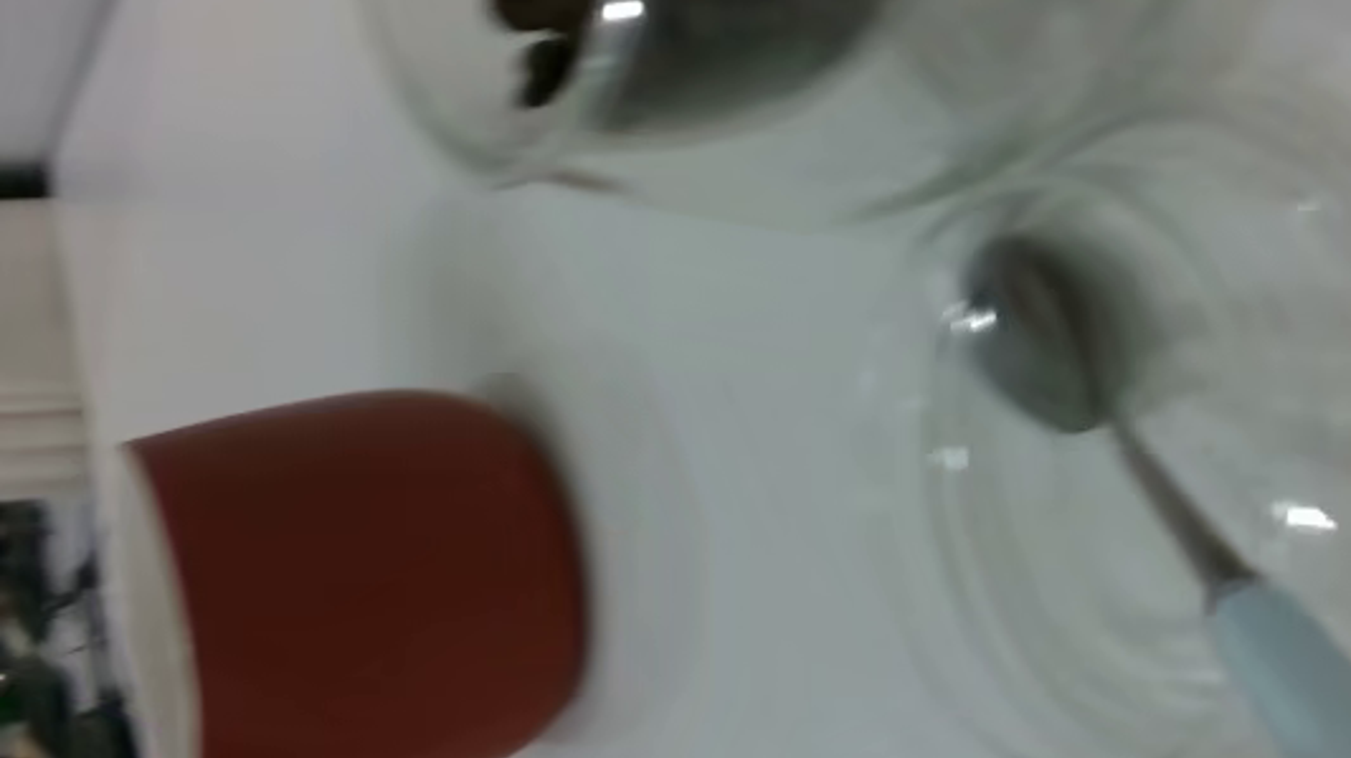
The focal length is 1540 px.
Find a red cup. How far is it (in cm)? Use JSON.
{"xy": [358, 597], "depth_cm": 32.3}
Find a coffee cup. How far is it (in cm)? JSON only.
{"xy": [708, 16], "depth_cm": 15.7}
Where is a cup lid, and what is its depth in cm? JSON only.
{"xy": [1192, 467], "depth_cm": 19.5}
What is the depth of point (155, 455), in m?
0.328
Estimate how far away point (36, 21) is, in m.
0.715
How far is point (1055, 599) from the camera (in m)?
0.221
